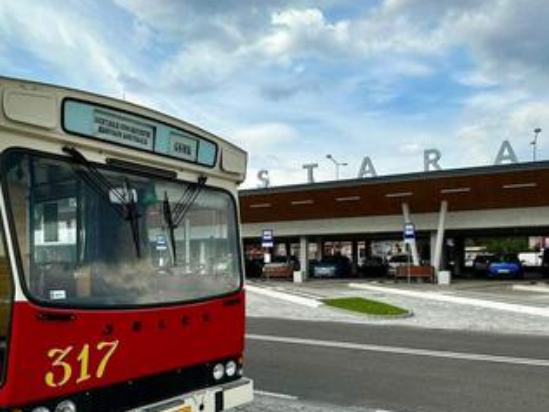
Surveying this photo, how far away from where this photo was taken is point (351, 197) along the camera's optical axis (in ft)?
99.5

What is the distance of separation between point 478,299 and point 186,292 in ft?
60.2

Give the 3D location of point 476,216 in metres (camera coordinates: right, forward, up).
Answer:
(12.12, 30.27, -0.82)

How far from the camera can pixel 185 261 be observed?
4.30 metres

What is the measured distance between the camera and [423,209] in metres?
31.5

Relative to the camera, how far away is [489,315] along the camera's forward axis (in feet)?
51.3

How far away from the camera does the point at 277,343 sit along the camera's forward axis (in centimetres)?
1126

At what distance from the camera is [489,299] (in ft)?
65.8

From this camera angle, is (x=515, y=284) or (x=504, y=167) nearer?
(x=504, y=167)

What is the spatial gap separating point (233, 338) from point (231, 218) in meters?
1.18

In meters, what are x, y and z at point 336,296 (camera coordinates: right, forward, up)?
(2.72, 21.86, -4.12)

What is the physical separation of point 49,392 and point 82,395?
247mm

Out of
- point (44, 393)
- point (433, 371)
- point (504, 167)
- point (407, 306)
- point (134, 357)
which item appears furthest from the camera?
point (504, 167)

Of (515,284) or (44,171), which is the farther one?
(515,284)

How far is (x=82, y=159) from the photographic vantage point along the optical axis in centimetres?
361

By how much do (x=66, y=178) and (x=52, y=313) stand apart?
959 mm

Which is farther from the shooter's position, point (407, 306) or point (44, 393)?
point (407, 306)

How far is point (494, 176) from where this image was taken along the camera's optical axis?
2486 cm

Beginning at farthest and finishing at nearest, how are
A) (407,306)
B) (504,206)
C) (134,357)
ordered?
1. (504,206)
2. (407,306)
3. (134,357)

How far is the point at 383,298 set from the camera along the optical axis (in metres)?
21.1

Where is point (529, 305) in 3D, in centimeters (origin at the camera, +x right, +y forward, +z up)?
(936, 1818, -374)

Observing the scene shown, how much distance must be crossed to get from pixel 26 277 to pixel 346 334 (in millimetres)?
10439

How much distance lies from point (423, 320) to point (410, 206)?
16.7 meters
